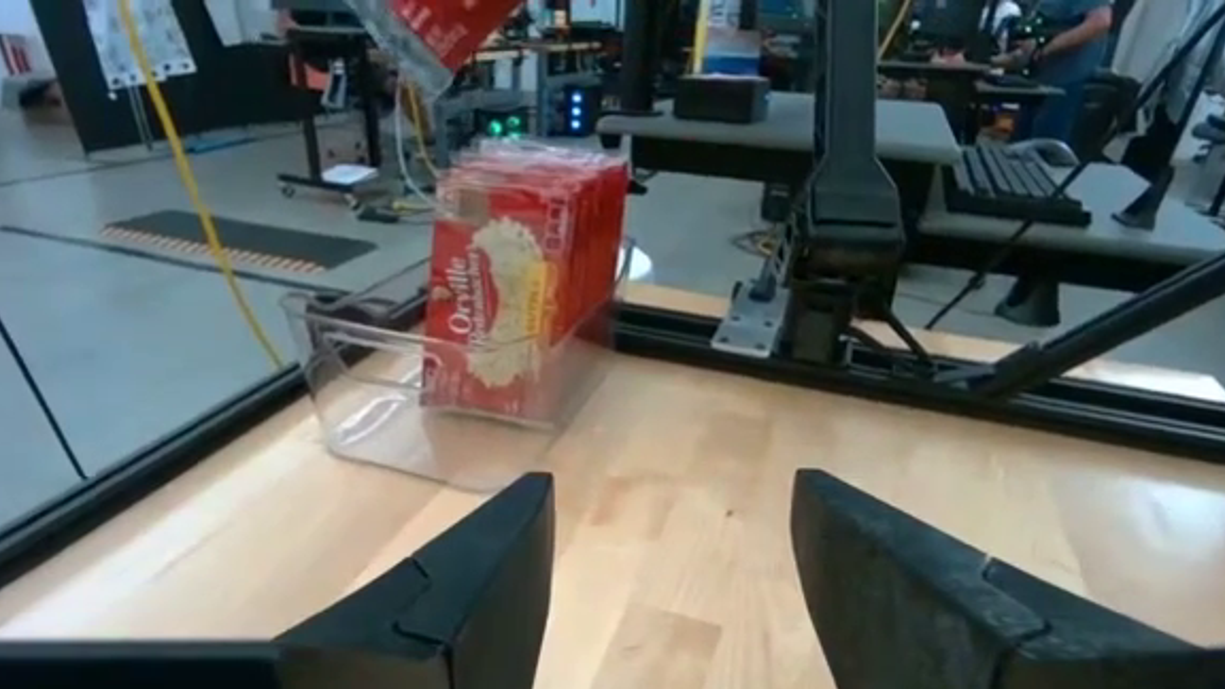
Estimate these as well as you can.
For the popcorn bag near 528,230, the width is 0.135 m.
